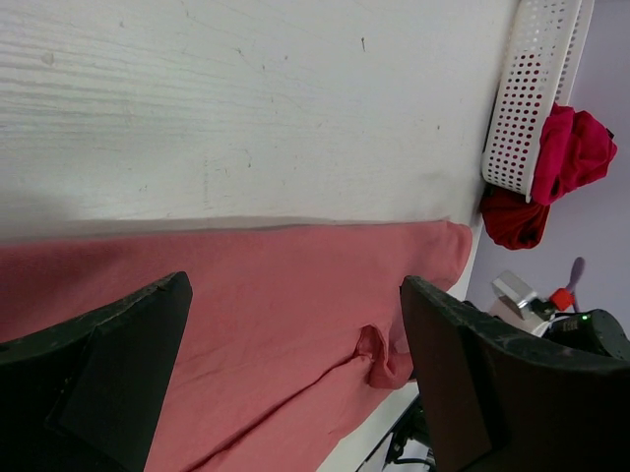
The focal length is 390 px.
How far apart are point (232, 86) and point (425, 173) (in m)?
0.317

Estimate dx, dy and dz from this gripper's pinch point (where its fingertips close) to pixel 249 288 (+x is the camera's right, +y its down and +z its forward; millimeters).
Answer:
(-32, 15, 101)

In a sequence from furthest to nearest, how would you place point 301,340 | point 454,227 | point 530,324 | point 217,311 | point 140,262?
1. point 454,227
2. point 530,324
3. point 301,340
4. point 217,311
5. point 140,262

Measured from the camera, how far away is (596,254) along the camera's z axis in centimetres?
76.2

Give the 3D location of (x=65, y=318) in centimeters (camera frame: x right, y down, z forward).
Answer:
(-9.9, 3.2, 15.7)

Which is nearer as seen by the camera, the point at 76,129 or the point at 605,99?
the point at 76,129

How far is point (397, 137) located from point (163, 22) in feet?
0.852

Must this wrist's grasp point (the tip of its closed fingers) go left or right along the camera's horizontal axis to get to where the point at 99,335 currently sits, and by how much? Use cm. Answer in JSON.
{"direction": "left", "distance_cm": 4.2}

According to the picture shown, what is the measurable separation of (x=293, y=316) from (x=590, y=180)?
562mm

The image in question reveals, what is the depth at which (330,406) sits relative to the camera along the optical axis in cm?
39.9

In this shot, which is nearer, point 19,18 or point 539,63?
point 19,18

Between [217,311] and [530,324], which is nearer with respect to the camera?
[217,311]

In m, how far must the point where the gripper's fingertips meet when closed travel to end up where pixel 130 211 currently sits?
0.086

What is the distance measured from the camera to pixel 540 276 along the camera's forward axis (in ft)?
2.708

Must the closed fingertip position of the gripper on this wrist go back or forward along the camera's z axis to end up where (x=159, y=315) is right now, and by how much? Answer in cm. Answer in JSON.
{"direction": "back", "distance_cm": 2.7}

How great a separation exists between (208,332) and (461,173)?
0.485m

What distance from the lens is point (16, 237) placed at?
14.2cm

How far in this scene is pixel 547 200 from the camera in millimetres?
613

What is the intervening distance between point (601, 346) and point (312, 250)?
0.340 meters

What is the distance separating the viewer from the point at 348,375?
1.343 ft

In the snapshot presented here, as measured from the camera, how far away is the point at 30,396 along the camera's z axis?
0.218 feet

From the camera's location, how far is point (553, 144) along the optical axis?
1.857 ft

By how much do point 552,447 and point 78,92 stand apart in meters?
0.178

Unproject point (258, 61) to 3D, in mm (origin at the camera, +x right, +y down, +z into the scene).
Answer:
(-27, -99, 214)

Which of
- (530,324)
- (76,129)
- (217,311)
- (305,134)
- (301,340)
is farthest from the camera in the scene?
(530,324)

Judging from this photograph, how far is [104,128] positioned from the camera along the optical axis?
0.158 meters

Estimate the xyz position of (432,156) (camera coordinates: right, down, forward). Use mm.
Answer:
(152, -101, 469)
